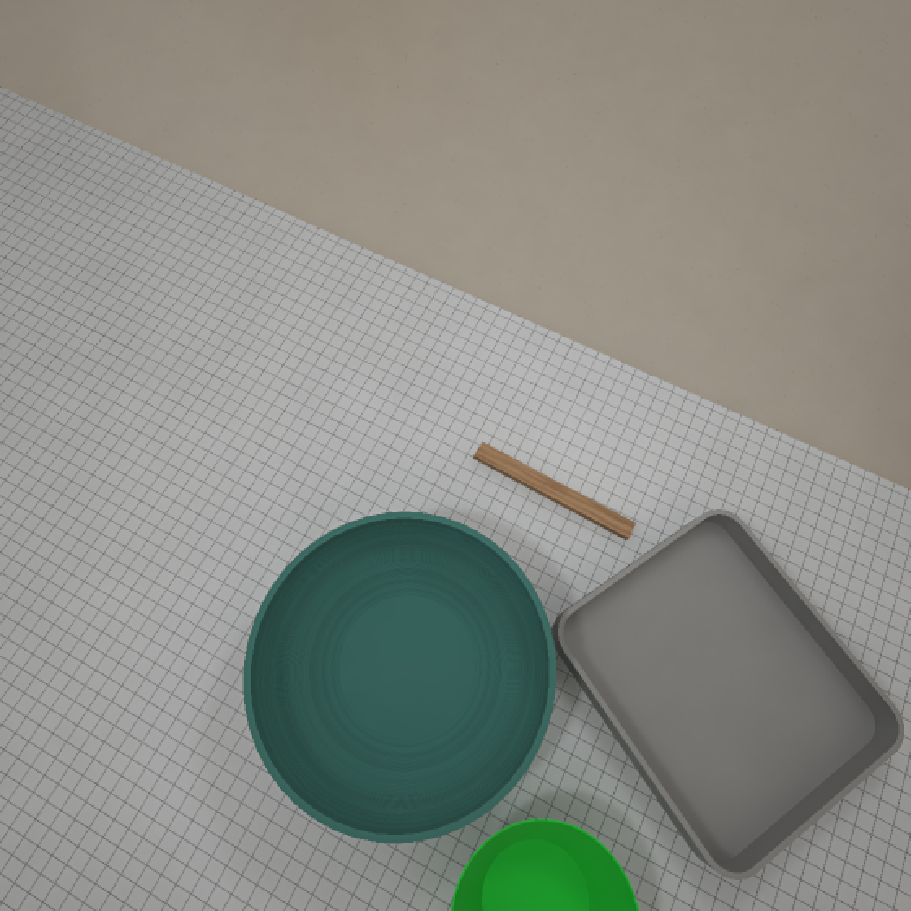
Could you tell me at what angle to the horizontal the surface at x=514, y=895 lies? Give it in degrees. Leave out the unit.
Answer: 0
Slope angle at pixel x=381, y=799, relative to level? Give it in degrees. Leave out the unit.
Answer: 56
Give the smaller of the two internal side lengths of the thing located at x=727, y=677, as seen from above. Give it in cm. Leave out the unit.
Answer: 17.3
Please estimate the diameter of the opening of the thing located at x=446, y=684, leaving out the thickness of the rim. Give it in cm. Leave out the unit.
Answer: 20.3
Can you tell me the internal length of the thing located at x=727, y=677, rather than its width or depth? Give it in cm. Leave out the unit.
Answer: 20.2
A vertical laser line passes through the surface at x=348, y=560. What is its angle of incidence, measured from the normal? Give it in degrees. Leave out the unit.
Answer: 55
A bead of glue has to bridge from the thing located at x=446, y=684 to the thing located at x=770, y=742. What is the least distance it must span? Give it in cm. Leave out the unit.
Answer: 2.3
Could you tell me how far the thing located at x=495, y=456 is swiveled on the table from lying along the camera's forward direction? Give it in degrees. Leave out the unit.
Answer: 62
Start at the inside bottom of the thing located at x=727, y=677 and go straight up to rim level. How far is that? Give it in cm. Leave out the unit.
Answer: 2.6
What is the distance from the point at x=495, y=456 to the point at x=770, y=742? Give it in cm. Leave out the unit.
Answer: 30.6
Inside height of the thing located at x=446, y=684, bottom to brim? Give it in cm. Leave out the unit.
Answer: 7.0
